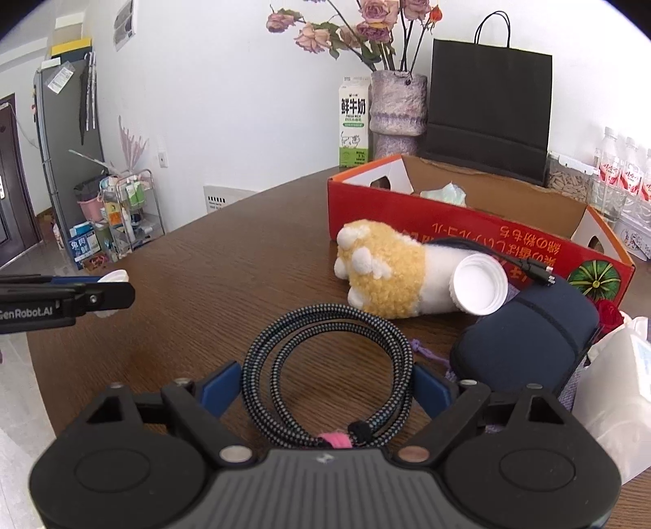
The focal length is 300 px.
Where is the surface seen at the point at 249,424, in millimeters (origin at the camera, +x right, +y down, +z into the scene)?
(-44, 75, 158)

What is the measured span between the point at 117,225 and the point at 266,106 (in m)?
1.32

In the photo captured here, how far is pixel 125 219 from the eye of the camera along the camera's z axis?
4.715 feet

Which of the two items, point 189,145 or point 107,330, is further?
point 189,145

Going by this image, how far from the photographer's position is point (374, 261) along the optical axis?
0.654 ft

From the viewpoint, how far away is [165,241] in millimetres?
376

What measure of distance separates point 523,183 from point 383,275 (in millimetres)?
348

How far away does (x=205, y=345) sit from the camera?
21.4cm

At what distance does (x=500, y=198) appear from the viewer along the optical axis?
0.40 metres

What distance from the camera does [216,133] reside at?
3.426 feet

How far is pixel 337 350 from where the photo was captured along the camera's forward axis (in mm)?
208

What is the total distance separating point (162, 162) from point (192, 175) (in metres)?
0.32

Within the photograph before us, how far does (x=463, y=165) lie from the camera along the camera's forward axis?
1.754 ft

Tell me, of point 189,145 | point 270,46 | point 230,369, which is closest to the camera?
point 230,369

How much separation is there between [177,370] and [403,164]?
17.70 inches

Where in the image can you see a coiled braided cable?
[326, 354]

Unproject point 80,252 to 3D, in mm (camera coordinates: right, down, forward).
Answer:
(-2016, -337, 1866)

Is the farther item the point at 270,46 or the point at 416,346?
the point at 270,46
